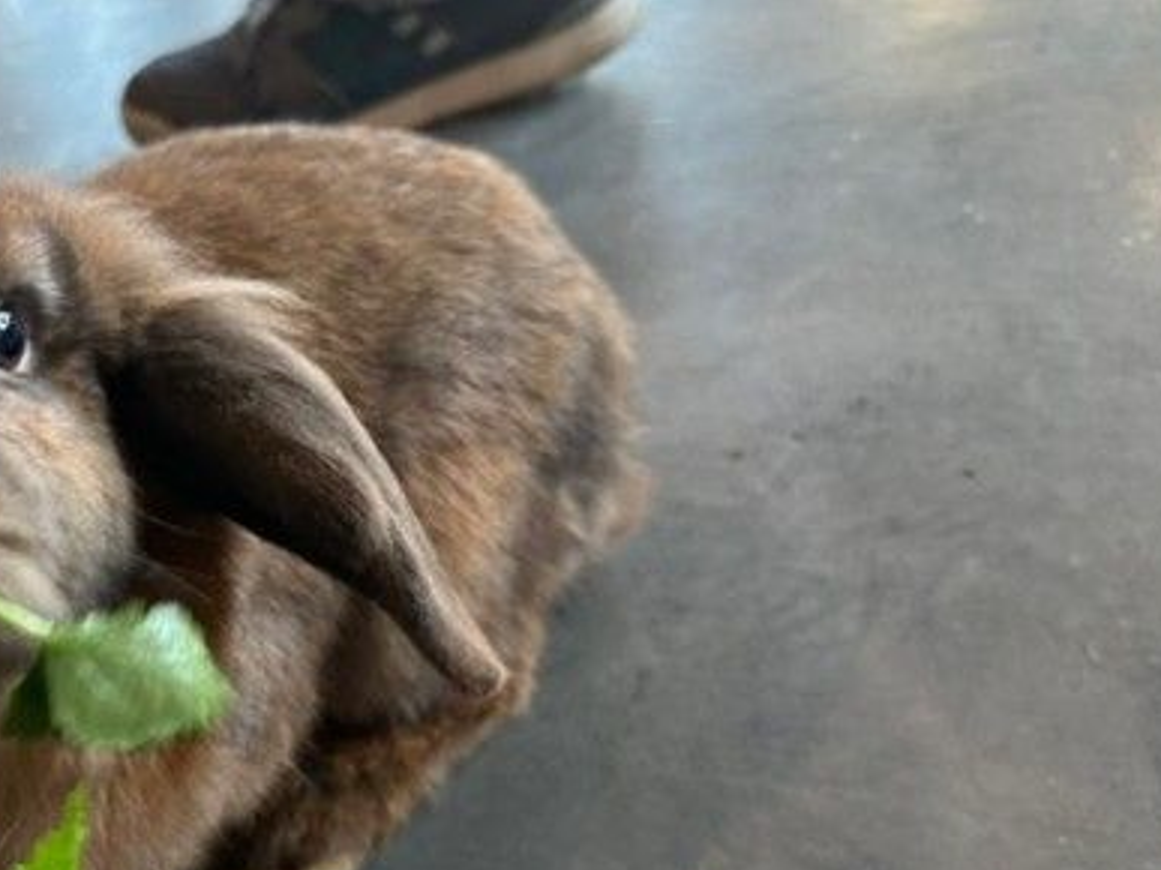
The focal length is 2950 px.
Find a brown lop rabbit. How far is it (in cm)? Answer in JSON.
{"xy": [142, 463], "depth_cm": 84.6}
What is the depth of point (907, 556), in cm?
101.3
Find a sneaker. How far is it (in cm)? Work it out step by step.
Pixel: (400, 49)
Edge pixels: (124, 109), (634, 1)
Span in pixels = √((634 − 124)² + (109 − 1)²) = 521 px
True span ≈ 23.9 cm
Distance from the camera = focal length × true span / span in pixels = 2950 × 23.9 / 521 = 135.3 cm
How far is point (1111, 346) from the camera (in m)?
1.083
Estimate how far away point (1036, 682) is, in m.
0.955
